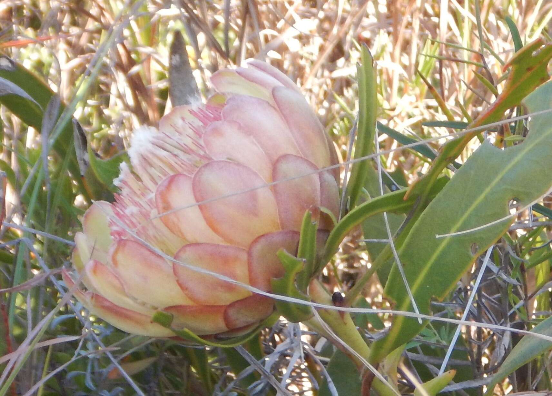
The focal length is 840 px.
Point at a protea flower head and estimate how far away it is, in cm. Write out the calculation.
Position in the image: (213, 226)
Opposite edges: (109, 321), (303, 98)
Apparent size = √((303 - 109)² + (321 - 98)²) = 296 px
Real size ≈ 8.9 cm
Distance = focal length · real size / apparent size = 840 · 8.9 / 296 = 25.3 cm
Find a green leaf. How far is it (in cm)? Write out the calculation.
Position in the image: (362, 126)
Opposite edges: (352, 208), (368, 48)
Apparent size = √((368 - 352)² + (208 - 48)²) = 161 px
Real size ≈ 5.1 cm
Distance = focal length · real size / apparent size = 840 · 5.1 / 161 = 26.6 cm
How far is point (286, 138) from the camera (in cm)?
25.7
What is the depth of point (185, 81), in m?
0.37
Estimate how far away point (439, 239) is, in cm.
25.6
